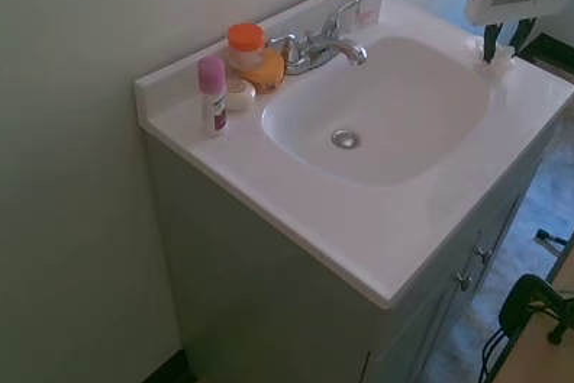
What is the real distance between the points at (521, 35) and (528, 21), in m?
0.03
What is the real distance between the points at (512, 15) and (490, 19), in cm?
4.4
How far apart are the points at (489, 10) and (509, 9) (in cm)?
4.2
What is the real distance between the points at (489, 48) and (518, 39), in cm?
6.6
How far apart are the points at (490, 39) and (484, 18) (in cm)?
6.5
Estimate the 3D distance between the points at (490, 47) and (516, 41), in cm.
6.4
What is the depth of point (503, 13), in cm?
98.1
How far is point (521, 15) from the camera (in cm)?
100.0
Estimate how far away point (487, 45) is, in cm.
104.2
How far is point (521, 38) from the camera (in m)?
1.05
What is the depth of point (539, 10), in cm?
101.2
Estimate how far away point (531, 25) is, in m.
1.04
